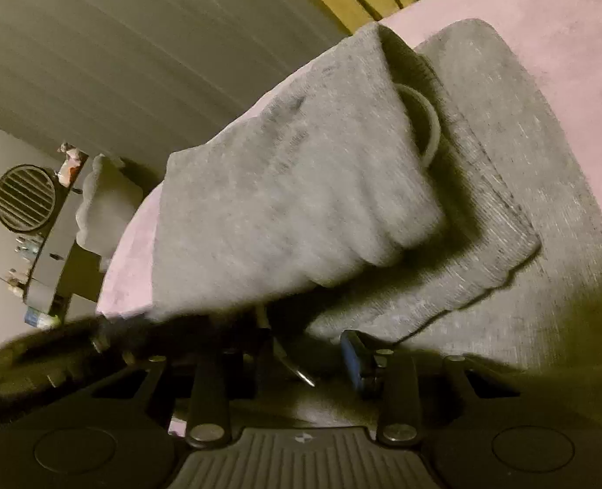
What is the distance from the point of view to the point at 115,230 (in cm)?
132.3

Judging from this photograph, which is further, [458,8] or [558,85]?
[458,8]

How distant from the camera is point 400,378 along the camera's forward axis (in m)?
0.077

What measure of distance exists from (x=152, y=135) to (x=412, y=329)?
58.45 inches

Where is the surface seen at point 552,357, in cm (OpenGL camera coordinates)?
(9.7, -4.2, -9.2)

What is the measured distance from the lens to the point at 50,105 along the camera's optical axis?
3.730ft

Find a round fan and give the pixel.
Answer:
(26, 198)

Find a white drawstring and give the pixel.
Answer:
[435, 127]

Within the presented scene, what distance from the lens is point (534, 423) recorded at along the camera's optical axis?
0.161ft

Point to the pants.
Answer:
[299, 183]

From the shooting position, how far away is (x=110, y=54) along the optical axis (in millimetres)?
923

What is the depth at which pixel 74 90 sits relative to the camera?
106.9 cm

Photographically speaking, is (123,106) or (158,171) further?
(158,171)

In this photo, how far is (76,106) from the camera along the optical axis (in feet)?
3.792

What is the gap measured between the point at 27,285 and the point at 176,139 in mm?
990

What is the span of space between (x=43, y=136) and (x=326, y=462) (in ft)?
6.837

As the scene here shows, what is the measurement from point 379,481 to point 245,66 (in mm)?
1170

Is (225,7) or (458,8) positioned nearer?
(458,8)

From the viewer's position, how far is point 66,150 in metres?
1.444

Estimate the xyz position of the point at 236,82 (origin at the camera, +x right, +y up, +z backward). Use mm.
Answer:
(-234, 587, -1053)
